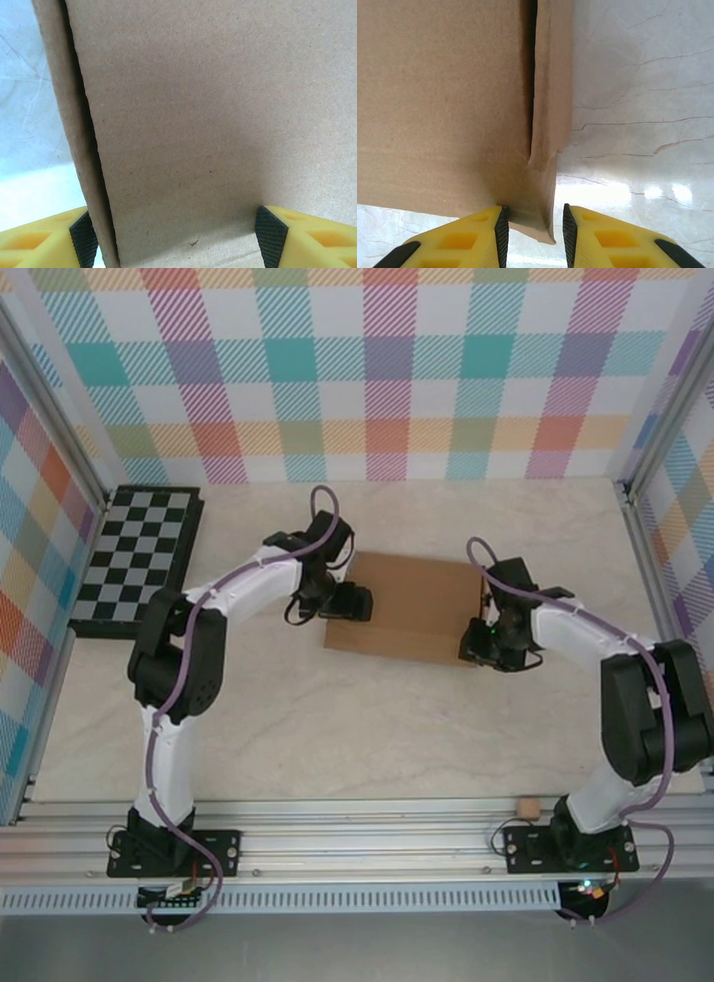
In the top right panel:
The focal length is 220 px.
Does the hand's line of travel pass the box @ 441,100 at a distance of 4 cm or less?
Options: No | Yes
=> No
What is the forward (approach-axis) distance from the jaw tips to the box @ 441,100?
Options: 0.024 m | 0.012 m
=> 0.024 m
